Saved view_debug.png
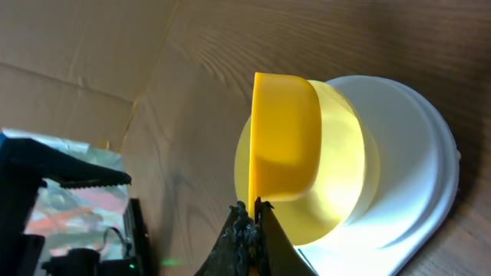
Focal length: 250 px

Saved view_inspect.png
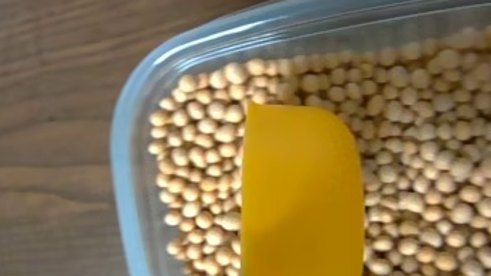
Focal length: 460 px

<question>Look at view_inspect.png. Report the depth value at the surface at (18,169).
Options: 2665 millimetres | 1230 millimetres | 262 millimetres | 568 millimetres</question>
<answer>262 millimetres</answer>
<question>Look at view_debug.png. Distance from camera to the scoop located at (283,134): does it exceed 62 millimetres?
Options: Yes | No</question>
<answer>Yes</answer>
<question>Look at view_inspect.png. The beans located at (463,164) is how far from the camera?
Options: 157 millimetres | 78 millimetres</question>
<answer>157 millimetres</answer>
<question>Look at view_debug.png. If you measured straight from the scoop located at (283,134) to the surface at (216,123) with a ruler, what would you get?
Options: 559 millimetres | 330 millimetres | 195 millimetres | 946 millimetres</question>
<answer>330 millimetres</answer>
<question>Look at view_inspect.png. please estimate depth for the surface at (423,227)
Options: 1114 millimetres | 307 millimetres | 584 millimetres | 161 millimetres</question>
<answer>161 millimetres</answer>
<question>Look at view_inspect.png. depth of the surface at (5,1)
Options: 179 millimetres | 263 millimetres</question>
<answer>263 millimetres</answer>
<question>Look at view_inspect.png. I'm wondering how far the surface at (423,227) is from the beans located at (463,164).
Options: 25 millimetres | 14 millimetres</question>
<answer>25 millimetres</answer>
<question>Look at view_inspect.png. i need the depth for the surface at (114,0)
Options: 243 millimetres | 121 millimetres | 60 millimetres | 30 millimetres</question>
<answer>243 millimetres</answer>
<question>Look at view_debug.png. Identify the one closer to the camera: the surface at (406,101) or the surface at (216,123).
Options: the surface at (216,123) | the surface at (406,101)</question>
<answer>the surface at (406,101)</answer>
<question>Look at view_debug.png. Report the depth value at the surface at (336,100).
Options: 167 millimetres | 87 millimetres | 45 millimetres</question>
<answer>167 millimetres</answer>
